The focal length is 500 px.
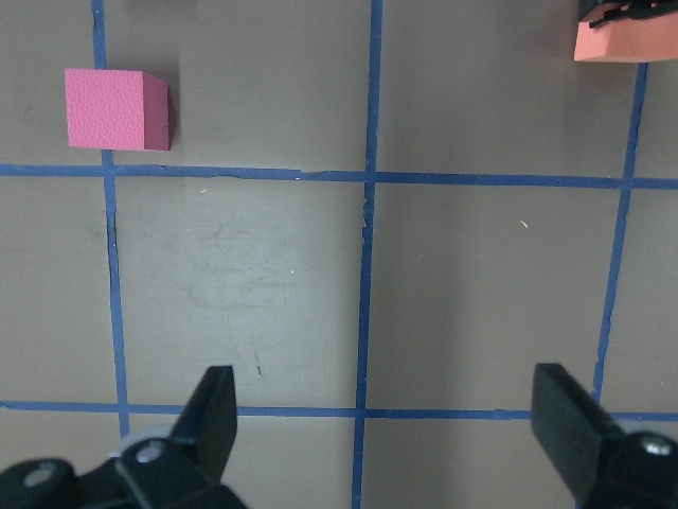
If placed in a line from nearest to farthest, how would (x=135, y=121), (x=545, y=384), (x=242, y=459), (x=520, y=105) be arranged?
(x=545, y=384)
(x=135, y=121)
(x=520, y=105)
(x=242, y=459)

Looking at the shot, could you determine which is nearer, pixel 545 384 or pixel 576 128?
pixel 545 384

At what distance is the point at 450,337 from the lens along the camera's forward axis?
490 mm

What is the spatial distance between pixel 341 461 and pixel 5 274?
0.38 meters

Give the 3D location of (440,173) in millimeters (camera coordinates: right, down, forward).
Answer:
(85, -73, 457)

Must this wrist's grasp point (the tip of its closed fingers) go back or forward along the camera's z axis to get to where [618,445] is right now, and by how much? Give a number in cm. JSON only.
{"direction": "back", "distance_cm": 5.5}

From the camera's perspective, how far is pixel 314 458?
0.52 metres

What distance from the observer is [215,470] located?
0.396ft

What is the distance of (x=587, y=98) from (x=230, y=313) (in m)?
0.39

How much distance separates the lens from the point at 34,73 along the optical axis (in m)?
0.43

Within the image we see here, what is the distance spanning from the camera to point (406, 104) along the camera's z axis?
0.44m

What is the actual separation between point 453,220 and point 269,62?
219 millimetres

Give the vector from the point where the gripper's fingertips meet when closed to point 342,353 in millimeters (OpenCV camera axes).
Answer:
(-17, 62, 334)

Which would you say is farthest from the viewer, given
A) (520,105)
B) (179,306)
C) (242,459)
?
(242,459)

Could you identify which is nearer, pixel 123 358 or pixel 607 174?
pixel 607 174

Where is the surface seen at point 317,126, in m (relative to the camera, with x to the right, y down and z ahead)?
(-0.028, -0.113, 0.447)

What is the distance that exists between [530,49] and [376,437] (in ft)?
1.31

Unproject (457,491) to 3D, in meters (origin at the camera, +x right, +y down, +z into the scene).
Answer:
(0.116, 0.254, 0.527)

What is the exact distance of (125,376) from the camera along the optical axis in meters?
0.49

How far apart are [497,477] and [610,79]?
0.41 meters

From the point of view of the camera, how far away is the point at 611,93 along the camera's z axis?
44.4cm

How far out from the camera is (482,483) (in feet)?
1.73

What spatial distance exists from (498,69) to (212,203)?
284 millimetres

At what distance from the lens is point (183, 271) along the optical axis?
473 mm

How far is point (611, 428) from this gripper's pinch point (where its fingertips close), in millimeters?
69

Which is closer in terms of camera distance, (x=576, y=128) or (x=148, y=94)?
(x=148, y=94)

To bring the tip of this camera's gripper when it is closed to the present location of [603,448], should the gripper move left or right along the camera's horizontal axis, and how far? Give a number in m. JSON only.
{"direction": "right", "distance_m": 0.044}
